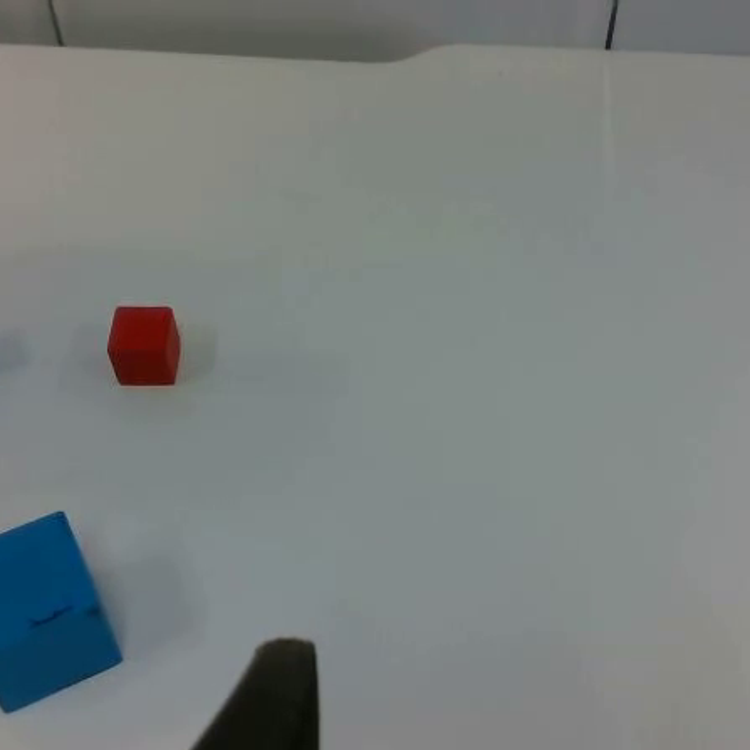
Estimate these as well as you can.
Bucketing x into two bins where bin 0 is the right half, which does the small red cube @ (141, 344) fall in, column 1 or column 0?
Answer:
column 1
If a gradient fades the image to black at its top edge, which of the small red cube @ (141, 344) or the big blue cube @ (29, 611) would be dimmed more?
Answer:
the small red cube
